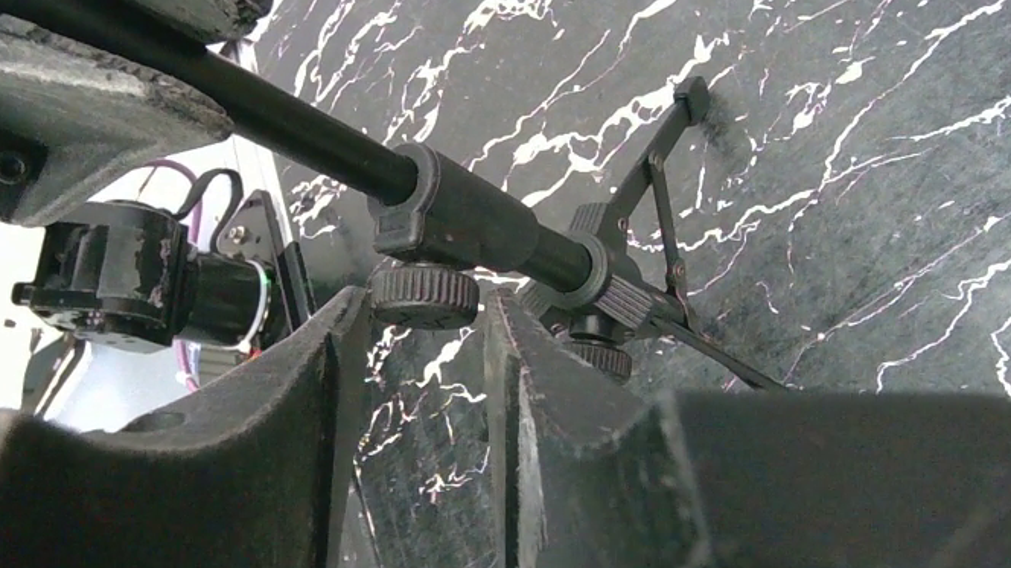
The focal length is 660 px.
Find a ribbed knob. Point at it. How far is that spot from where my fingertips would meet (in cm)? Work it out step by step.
Where the fingertips would meet: at (423, 301), depth ≈ 14.9 cm
Ribbed knob: at (422, 293), depth ≈ 13.1 cm
Ahead = object depth − fingertip depth = 13.1 − 14.9 = -1.8 cm
Right of the fingertips ≈ 0.1 cm
Down from the fingertips ≈ -0.4 cm
Total distance = √(ahead² + right² + down²) = √((-1.8)² + 0.1² + (-0.4)²) = 1.8 cm
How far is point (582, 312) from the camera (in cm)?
17.7
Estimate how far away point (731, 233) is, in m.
0.252
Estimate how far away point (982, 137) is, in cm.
20.3
